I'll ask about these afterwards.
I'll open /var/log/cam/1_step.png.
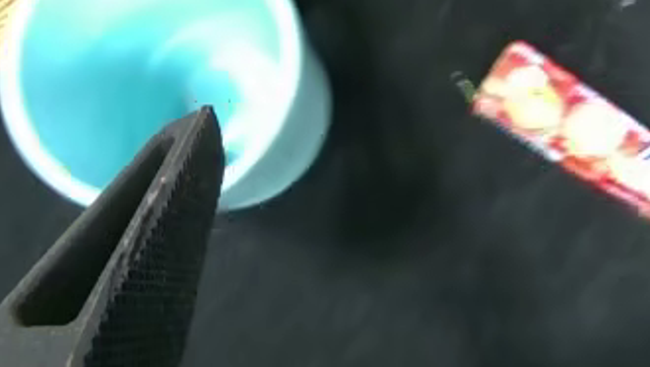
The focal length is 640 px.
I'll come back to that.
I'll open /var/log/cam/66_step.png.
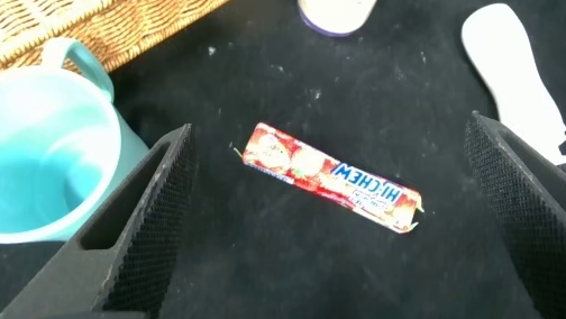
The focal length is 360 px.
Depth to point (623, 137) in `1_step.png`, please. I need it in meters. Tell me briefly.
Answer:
It's about 0.223 meters away.
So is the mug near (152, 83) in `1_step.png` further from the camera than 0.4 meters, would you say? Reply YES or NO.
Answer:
NO
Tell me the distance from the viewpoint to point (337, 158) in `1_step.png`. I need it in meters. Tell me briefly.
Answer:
Point (337, 158) in `1_step.png` sits about 0.256 meters away.
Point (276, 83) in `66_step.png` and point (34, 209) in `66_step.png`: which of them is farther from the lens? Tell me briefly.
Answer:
Point (276, 83) in `66_step.png` is further away.
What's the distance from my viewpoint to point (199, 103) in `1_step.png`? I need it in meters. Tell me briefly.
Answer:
0.266 meters from the camera.
